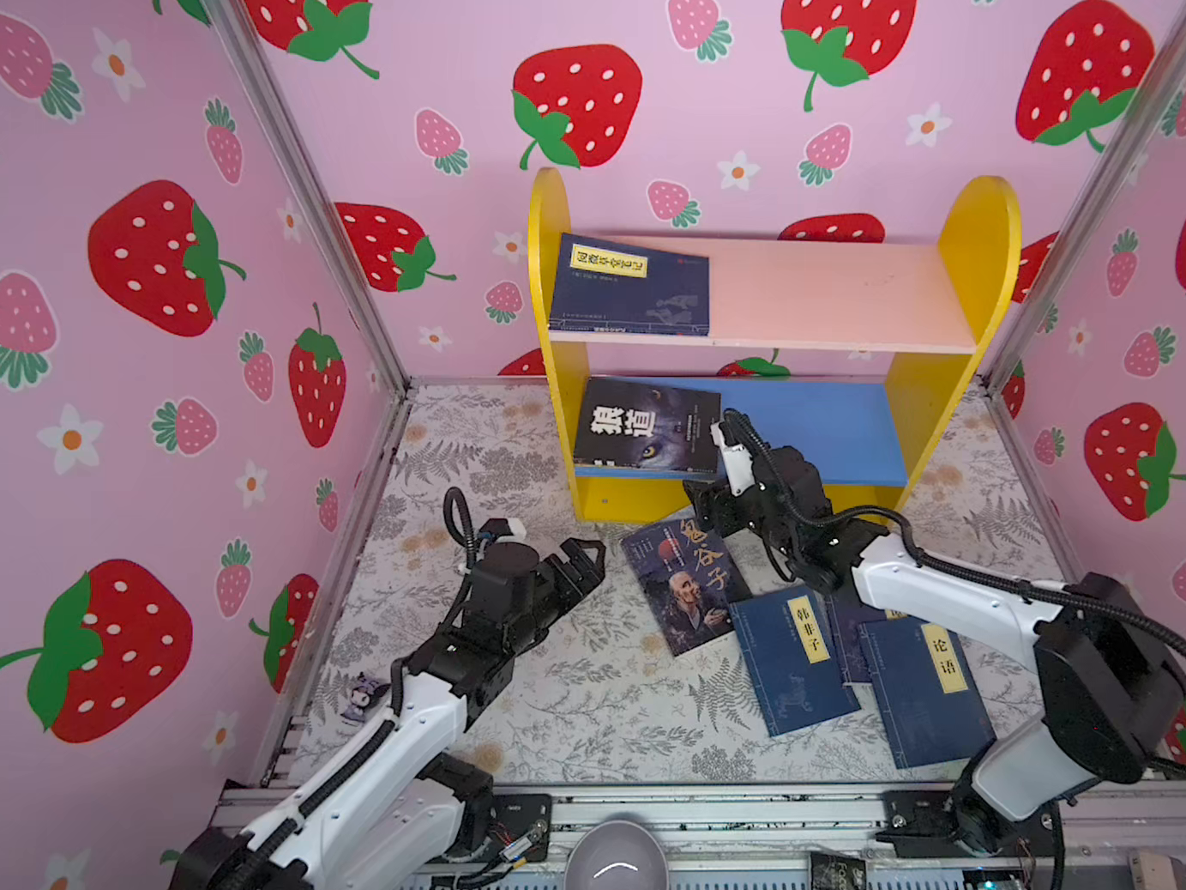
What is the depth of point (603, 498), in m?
1.05
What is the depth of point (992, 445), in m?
1.15
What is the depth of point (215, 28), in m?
0.77
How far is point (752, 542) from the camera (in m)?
1.01
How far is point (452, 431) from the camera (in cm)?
117.0
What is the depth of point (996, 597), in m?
0.51
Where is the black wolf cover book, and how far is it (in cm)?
(621, 425), 94.1 cm
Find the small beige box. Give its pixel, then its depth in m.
(1154, 875), 0.703 m
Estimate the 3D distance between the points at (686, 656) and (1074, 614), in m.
0.52
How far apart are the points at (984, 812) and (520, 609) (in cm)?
52.9
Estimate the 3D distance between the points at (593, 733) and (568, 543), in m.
0.27
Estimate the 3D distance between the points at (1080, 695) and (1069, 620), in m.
0.06
